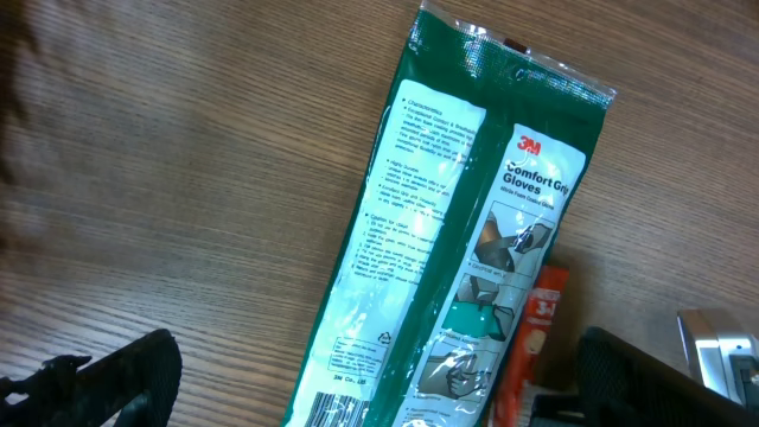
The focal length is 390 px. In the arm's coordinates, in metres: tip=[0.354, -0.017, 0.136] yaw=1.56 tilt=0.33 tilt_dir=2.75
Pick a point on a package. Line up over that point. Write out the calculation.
Package: at (489, 131)
Going straight down, the gripper lands at: (349, 237)
Gap right in the picture ≈ 0.081 m
Gap up in the picture ≈ 0.063 m
Picture right, in the arm's axes = (cos(yaw), sin(yaw)) = (cos(1.56), sin(1.56)) = (0.011, 1.000)
Picture up, in the arm's axes = (-sin(yaw), cos(yaw)) = (-1.000, 0.011)
Move = gap right × picture right + gap up × picture up = 0.081 × (0.011, 1.000) + 0.063 × (-1.000, 0.011) = (-0.062, 0.082) m
New position = tip + move = (0.354, -0.017) + (-0.062, 0.082) = (0.292, 0.065) m
Length of the move = √((-0.062)² + 0.082²) = 0.103 m
Lined up before moving (within 0.02 m)? 0.103 ≥ 0.02, so no
